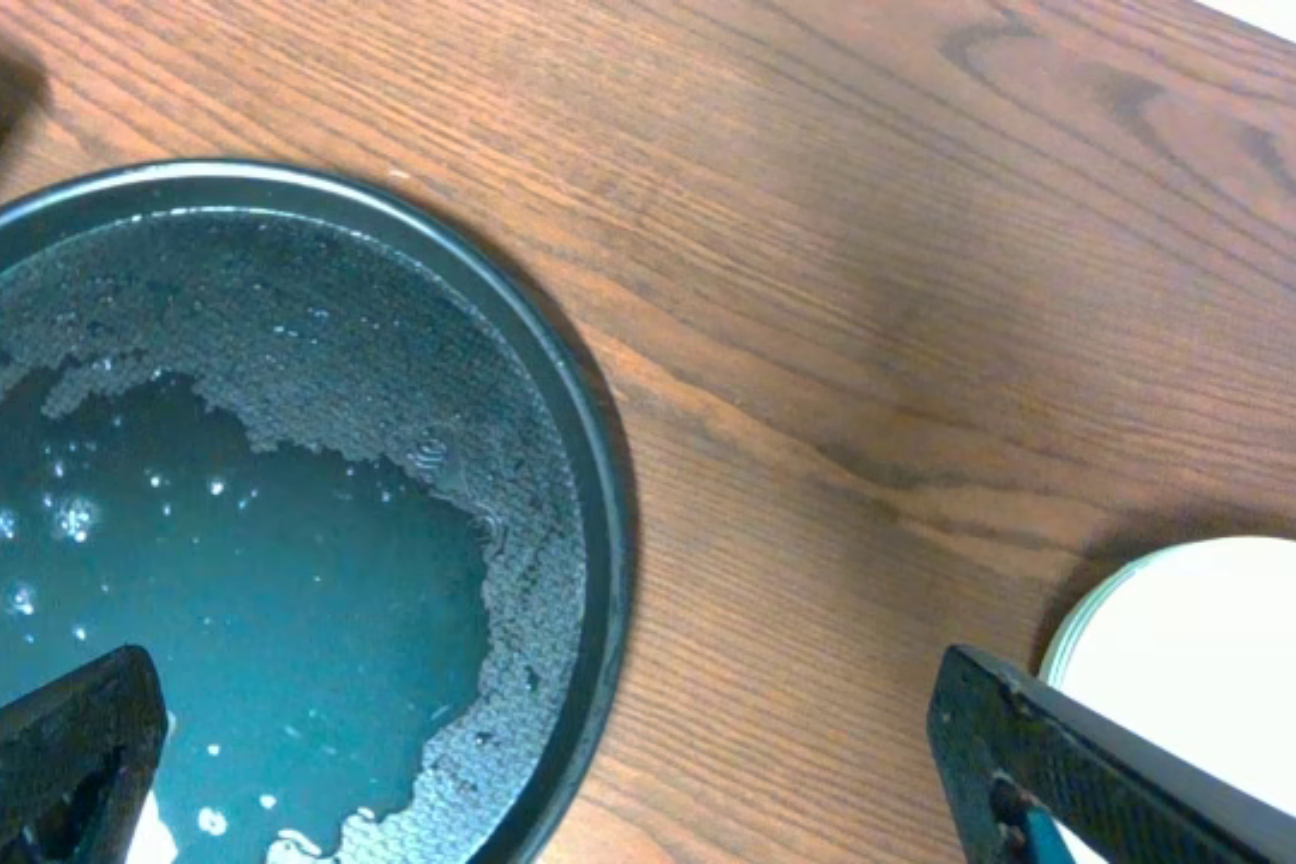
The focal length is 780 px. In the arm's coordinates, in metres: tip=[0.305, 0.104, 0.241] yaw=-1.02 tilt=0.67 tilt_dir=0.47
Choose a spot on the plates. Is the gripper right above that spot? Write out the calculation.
Plates: pixel (1198, 639)
Where the gripper would land: (497, 647)
Error right in the image ~ 0.317 m
Error up in the image ~ 0.004 m
Image right, in the arm's axes = (cos(yaw), sin(yaw)) = (cos(-1.02), sin(-1.02)) = (0.523, -0.852)
Image up, in the arm's axes = (-sin(yaw), cos(yaw)) = (0.852, 0.523)
Move = error right * image right + error up * image up = 0.317 * (0.523, -0.852) + 0.004 * (0.852, 0.523) = (0.169, -0.268) m
Target = tip + move = (0.305, 0.104) + (0.169, -0.268) = (0.474, -0.164) m
Length of the move = sqrt(0.169**2 + (-0.268)**2) = 0.317 m
Lined up (within 0.02 m)? 0.317 >= 0.02, so no
